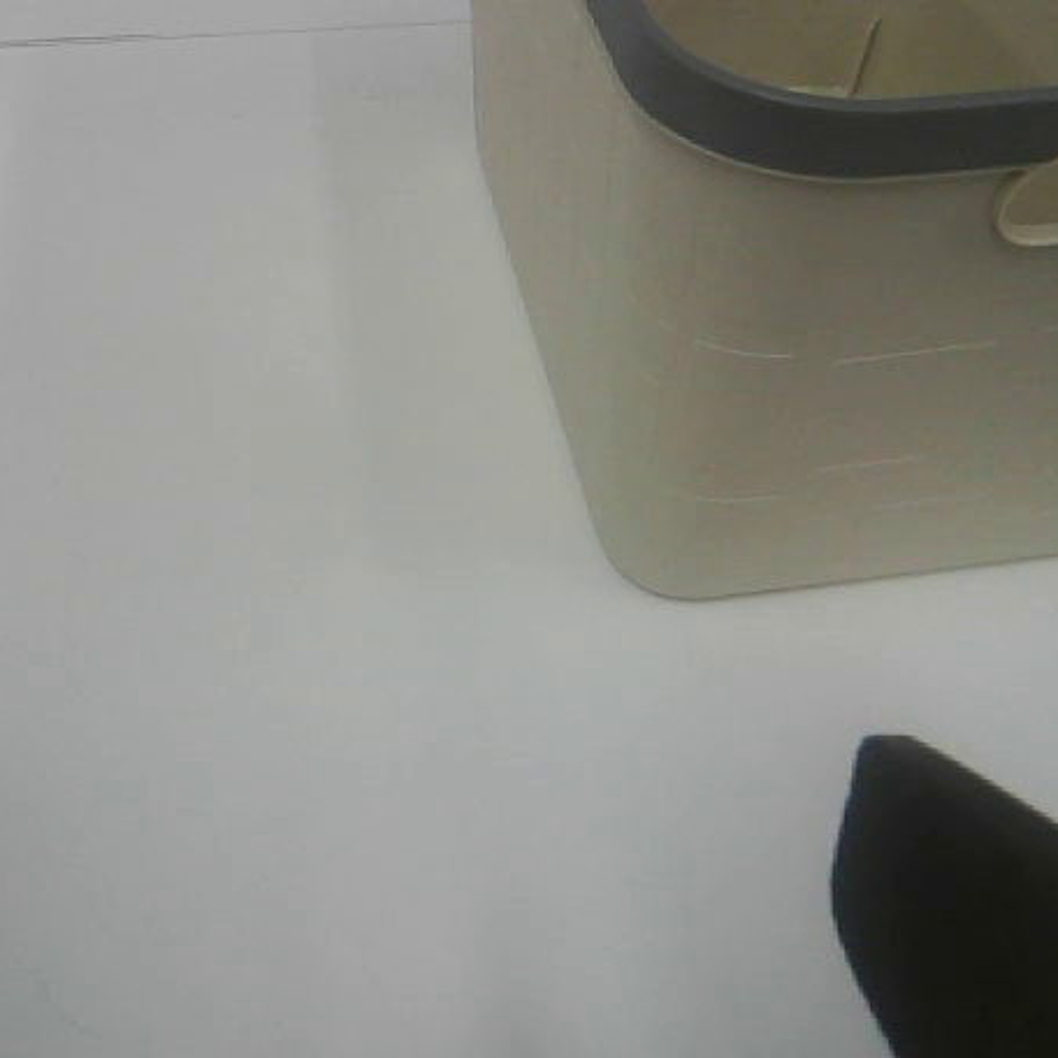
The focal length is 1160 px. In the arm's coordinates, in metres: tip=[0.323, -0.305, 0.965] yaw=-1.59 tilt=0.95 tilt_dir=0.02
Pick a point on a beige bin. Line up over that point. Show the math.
Beige bin: pixel (824, 237)
Where the gripper would land: below the picture
Offset right in the picture ≈ 0.102 m
Offset up in the picture ≈ 0.168 m
Picture right, in the arm's axes = (cos(yaw), sin(yaw)) = (cos(-1.59), sin(-1.59)) = (-0.019, -1.000)
Picture up, in the arm's axes = (-sin(yaw), cos(yaw)) = (1.000, -0.019)
Move = offset right · picture right + offset up · picture up = 0.102 · (-0.019, -1.000) + 0.168 · (1.000, -0.019) = (0.166, -0.105) m
Target = tip + move = (0.323, -0.305) + (0.166, -0.105) = (0.489, -0.410) m
Length of the move = √(0.166² + (-0.105)²) = 0.196 m
Lined up before the move (within 0.02 m)? 0.196 ≥ 0.02, so no
